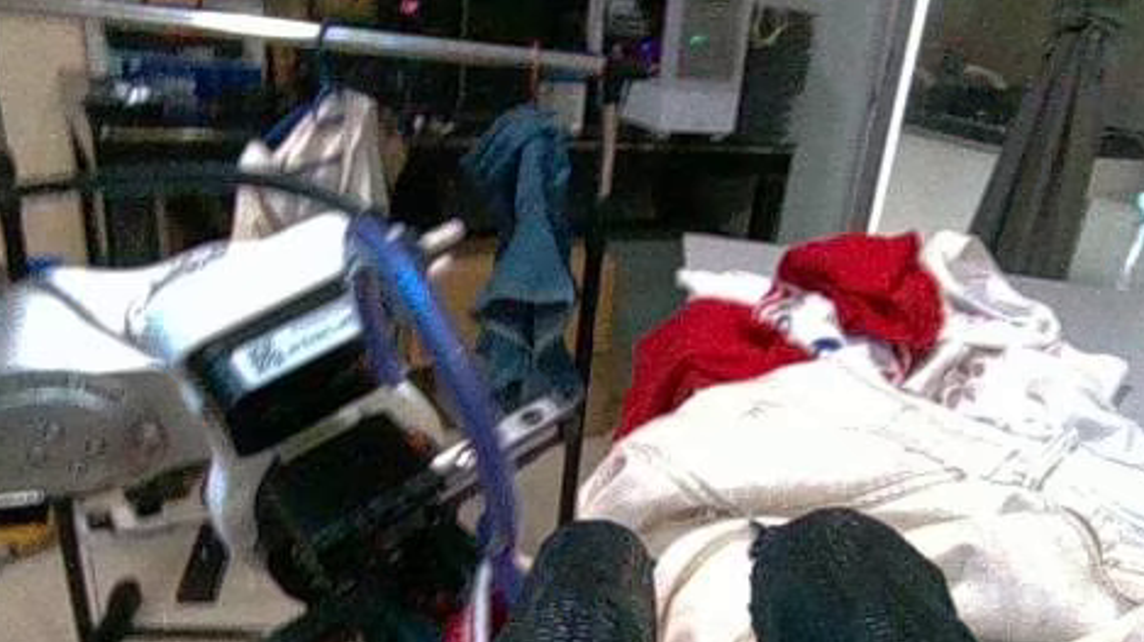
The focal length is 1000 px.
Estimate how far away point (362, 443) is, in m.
0.257
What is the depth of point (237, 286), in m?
0.247
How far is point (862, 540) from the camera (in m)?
0.087
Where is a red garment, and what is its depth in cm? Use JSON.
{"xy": [872, 277], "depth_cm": 79.6}
